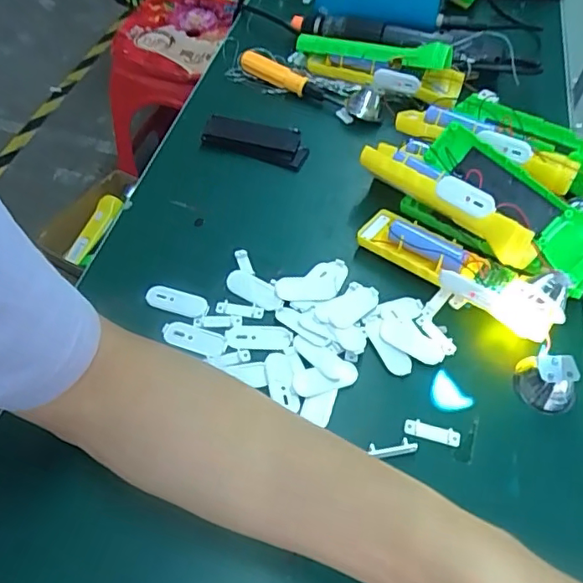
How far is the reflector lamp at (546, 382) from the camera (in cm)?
38.5
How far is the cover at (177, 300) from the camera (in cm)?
42.2
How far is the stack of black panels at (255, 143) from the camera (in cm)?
53.0
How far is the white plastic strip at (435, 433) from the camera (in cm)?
37.1
